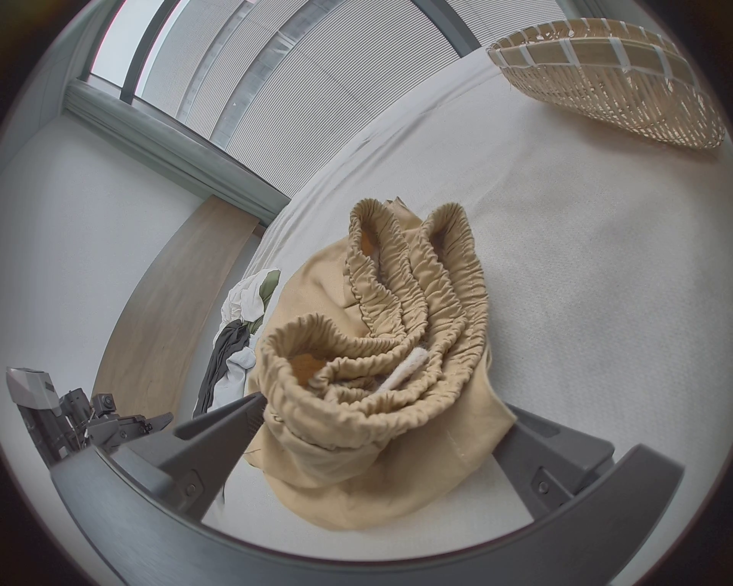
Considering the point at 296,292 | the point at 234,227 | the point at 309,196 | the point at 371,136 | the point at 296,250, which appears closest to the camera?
the point at 296,292

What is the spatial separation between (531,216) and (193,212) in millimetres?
1461

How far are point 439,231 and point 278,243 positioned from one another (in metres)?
0.636

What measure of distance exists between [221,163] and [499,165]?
138.6 centimetres

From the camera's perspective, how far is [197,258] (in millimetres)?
845

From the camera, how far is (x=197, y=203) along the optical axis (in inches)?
39.34

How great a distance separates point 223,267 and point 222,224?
0.310m

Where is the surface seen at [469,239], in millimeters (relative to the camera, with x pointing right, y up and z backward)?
(46, 24, -79)

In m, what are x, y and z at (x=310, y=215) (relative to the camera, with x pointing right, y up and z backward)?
(-0.140, 0.199, -0.477)

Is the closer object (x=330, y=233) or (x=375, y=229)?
(x=375, y=229)

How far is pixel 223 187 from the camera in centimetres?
98.1

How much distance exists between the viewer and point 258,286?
1.415ft

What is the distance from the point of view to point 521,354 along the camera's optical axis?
0.076 meters

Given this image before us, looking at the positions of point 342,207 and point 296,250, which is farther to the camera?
point 296,250

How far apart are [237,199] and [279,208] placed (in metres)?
0.288

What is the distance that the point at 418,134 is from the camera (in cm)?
26.5

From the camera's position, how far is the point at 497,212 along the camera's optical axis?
11.4 cm

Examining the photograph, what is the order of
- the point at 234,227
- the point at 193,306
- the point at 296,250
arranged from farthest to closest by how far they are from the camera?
the point at 234,227 → the point at 193,306 → the point at 296,250

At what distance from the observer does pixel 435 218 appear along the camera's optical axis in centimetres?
8.3

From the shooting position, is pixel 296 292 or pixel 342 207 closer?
pixel 296 292

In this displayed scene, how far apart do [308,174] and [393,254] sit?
4.227 ft

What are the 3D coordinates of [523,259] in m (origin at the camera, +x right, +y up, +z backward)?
(0.088, 0.019, -0.092)

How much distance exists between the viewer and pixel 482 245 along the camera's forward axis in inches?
4.50
